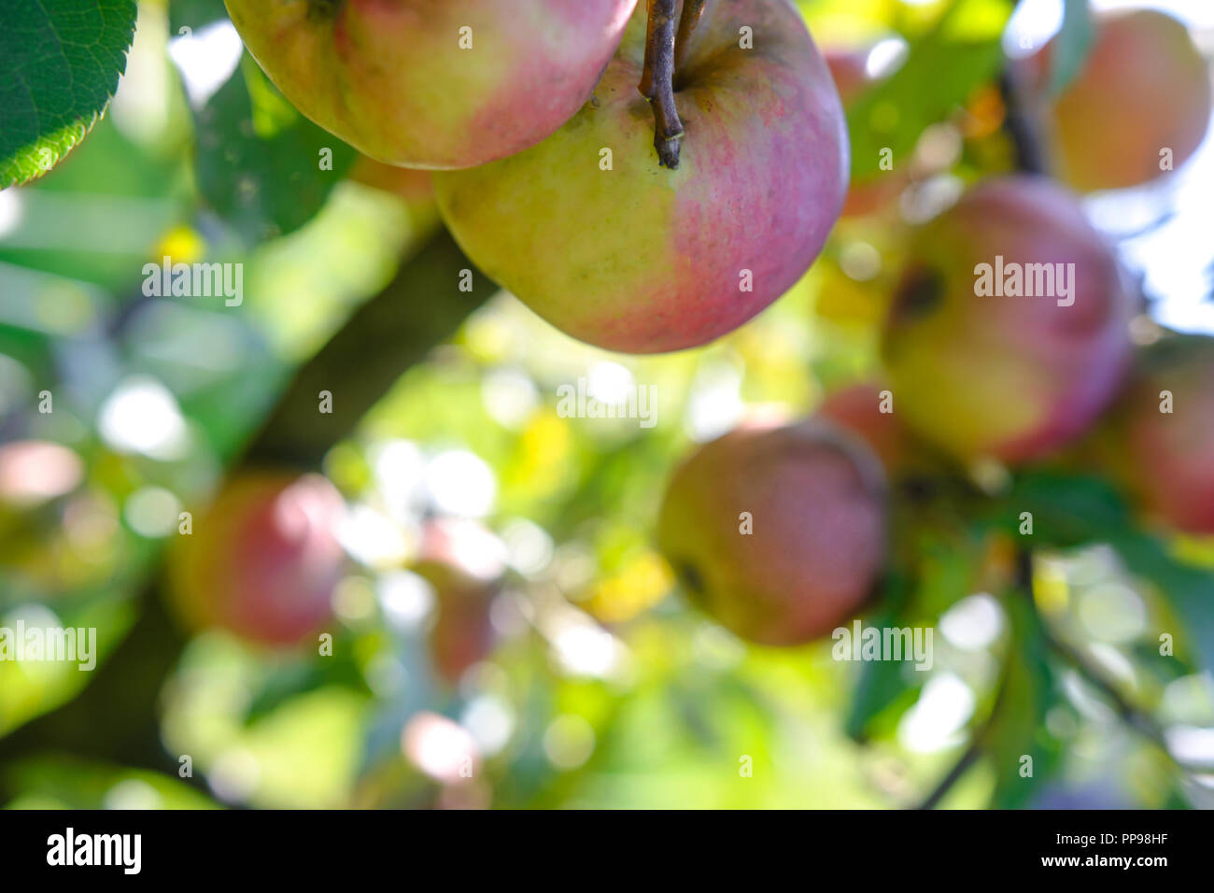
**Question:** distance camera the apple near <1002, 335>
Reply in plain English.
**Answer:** In camera coordinates, the apple near <1002, 335> has a depth of 15.8 inches.

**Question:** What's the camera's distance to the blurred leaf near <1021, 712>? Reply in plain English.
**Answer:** Along the camera's viewing axis, the blurred leaf near <1021, 712> is 15.3 inches out.

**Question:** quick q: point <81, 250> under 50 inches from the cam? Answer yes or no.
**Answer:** yes

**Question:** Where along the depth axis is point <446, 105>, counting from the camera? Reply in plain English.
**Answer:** The distance from the camera to point <446, 105> is 9.4 inches.

